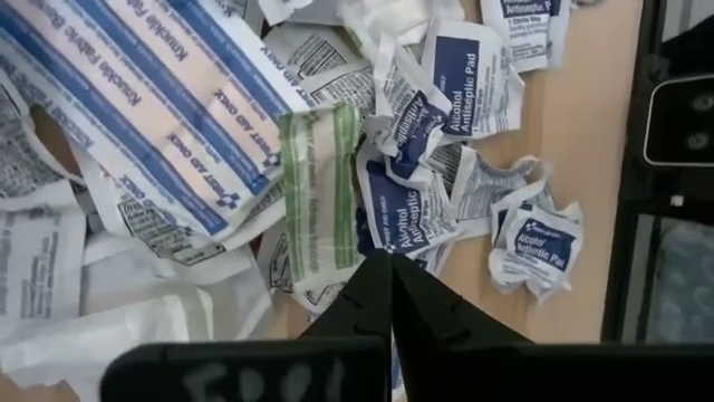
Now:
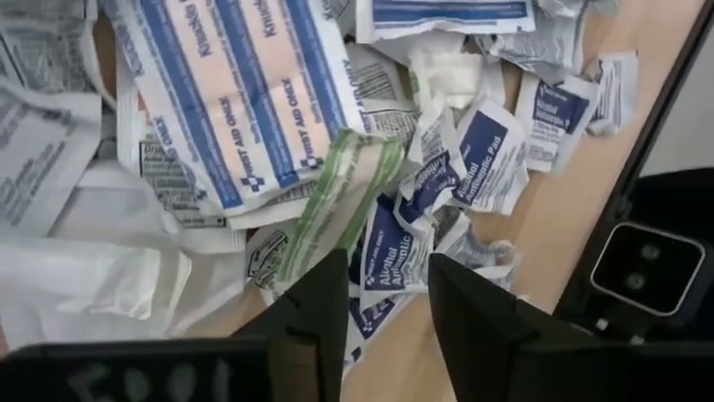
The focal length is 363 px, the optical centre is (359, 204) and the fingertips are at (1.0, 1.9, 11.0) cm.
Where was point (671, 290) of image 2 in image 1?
out of view
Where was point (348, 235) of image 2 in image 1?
[341, 214]
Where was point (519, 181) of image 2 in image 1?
[515, 89]
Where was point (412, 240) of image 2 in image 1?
[418, 194]
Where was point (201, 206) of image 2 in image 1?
[192, 241]
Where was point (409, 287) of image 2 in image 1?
[435, 240]
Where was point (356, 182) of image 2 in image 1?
[321, 161]
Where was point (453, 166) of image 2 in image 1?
[434, 104]
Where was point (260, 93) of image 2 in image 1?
[200, 115]
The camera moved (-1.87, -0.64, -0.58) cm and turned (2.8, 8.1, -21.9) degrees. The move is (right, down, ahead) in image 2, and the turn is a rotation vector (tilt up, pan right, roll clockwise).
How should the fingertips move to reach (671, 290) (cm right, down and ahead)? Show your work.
In image 1: out of view, so can't triangulate
Estimated depth ≈ 18.9 cm
Right of the camera ≈ 16.5 cm
Down from the camera ≈ 4.6 cm
From the fingertips = (right, down, depth) − fingertips = (16.5, 4.6, 18.9) − (1.0, 1.9, 11.0) = (15.5, 2.7, 7.9) cm
Between the fingers? no
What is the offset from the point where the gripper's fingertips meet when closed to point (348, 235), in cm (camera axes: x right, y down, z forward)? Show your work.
In image 1: (341, 214)
Lens distortion: small
Corrected for the turn = (341, 214) rotated by (-2.8, -8.1, 21.9) degrees = (284, 214)
Shift in x = 284 − 348 = -64 px
Pixels from centre = 284 − 359 = -75 px
Depth = (focal length × move right − pixels from centre × move ahead) ÷ shift = (363 × (-1.87) − (-75) × (-0.58)) ÷ (-64) = (-678.81 − 43.5) ÷ (-64) = -722.31 ÷ (-64) = 11.3 cm
Right of the camera = (x − centre x) × depth ÷ focal length = (348 − 359) × 11.3 ÷ 363 = -0.3 cm
Down from the camera = (y − centre y) × depth ÷ focal length = (235 − 204) × 11.3 ÷ 363 = 1.0 cm
From the fingertips = (right, down, depth) − fingertips = (-0.3, 1.0, 11.3) − (1.0, 1.9, 11.0) = (-1.3, -0.9, 0.3) cm
Between the fingers? maybe
